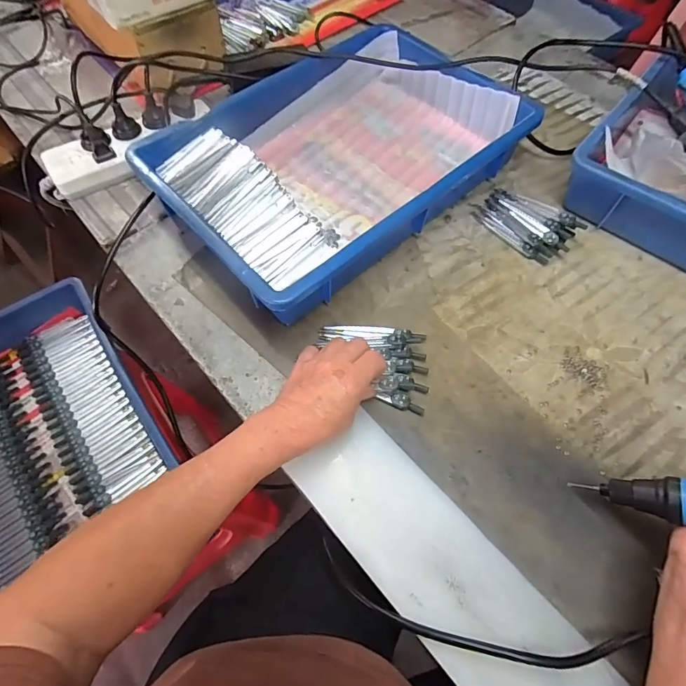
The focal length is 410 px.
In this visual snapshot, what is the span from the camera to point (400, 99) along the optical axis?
0.613 m

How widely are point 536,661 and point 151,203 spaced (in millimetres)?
595

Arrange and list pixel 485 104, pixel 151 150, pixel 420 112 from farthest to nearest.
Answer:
pixel 420 112 → pixel 485 104 → pixel 151 150

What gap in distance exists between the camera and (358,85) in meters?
0.625

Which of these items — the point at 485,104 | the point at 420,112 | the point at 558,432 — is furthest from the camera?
the point at 420,112

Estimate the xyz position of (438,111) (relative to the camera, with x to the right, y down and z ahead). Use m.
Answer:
(0.136, -0.332, 0.592)

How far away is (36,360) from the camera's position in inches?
22.89

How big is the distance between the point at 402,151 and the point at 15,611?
0.591 metres

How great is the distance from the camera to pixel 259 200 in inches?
17.83

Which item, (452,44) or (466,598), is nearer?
(466,598)

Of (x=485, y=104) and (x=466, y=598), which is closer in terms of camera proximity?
(x=466, y=598)

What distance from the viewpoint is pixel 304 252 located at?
45.3 cm

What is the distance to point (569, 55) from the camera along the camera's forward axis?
67.3cm

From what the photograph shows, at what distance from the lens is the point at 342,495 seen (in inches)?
14.25

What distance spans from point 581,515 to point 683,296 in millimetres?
290

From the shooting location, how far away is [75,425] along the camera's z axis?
54.6 cm

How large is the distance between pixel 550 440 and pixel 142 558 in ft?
1.165

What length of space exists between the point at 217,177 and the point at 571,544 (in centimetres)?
49.8

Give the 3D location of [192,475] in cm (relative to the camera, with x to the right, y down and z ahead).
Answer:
(-10.7, 9.4, 29.3)

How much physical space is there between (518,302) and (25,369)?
664 millimetres

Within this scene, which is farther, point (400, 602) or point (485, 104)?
point (485, 104)

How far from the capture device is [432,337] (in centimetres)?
44.7

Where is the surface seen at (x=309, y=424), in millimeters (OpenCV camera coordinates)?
(-26, 65, 328)
